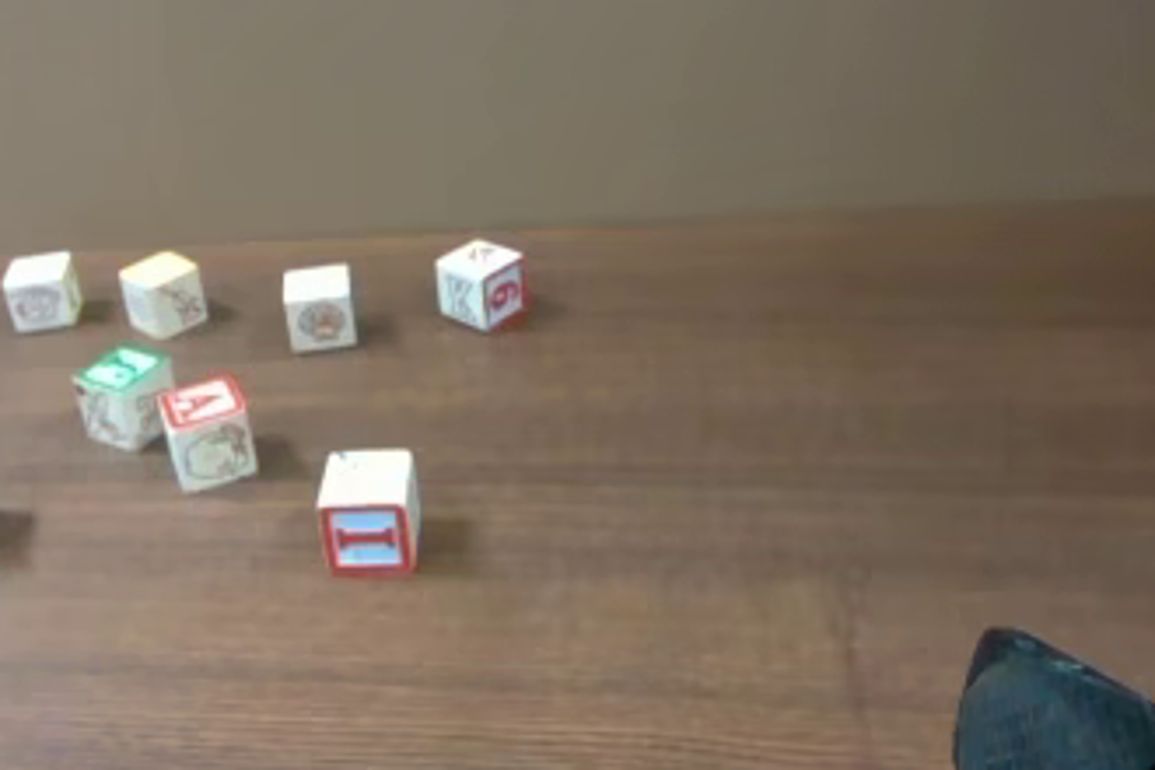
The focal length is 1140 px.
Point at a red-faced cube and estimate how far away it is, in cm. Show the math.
Pixel: (365, 502)
Edge pixels: (369, 453), (369, 575)
Apparent size = 575 - 453 = 122 px
Actual size ~ 4.1 cm
Distance from the camera = focal length * actual size / apparent size = 1140 * 4.1 / 122 = 38.3 cm
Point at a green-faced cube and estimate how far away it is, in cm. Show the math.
Pixel: (124, 379)
Edge pixels: (109, 442), (131, 346)
Apparent size = sqrt((131 - 109)**2 + (442 - 346)**2) = 98 px
Actual size ~ 4.0 cm
Distance from the camera = focal length * actual size / apparent size = 1140 * 4.0 / 98 = 46.5 cm
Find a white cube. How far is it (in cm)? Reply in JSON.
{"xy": [40, 281], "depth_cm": 56.6}
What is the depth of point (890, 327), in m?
0.493
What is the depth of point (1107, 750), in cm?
7.5
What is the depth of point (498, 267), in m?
0.520
